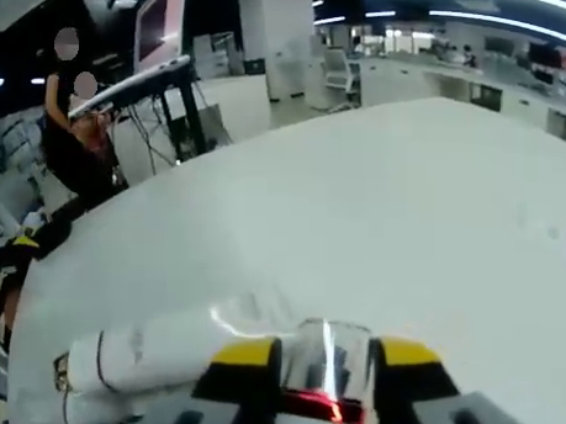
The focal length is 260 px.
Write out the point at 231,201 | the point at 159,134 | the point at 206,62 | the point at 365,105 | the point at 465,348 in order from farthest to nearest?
1. the point at 206,62
2. the point at 365,105
3. the point at 159,134
4. the point at 231,201
5. the point at 465,348

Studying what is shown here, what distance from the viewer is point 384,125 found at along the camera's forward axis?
44.6 cm

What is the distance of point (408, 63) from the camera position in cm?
195.1

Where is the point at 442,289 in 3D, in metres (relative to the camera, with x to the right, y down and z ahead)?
(0.110, 0.054, 0.152)

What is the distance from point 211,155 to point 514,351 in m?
0.46

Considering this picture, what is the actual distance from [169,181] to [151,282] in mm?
206

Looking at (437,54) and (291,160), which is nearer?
(291,160)

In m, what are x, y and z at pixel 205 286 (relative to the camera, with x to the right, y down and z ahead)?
(-0.063, 0.058, 0.196)

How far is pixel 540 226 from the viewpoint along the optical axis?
171mm

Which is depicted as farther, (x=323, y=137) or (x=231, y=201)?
(x=323, y=137)

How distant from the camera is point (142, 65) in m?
0.55

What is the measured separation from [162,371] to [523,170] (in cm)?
47.5

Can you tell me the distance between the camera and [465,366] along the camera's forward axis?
0.338ft

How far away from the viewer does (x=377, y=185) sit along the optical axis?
10.71 inches

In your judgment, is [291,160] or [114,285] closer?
[114,285]

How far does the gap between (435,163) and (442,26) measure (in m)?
4.66

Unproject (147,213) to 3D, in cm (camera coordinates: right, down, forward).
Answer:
(-17.9, 0.0, 30.9)

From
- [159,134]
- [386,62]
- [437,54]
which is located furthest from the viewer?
[437,54]

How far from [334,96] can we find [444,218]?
319.9cm

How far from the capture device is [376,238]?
205 millimetres

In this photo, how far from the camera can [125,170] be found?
61.16 inches

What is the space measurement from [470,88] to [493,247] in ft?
9.33

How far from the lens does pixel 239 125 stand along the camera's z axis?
185.3 centimetres
